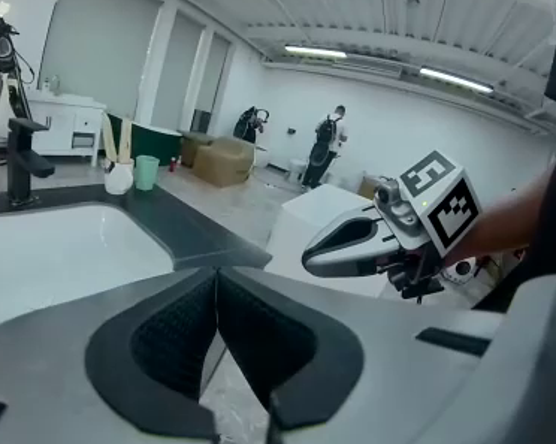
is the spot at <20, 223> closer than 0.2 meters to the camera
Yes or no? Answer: no
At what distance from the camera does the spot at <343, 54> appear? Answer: about 3.26 meters
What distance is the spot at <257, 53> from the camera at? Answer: about 4.11 meters
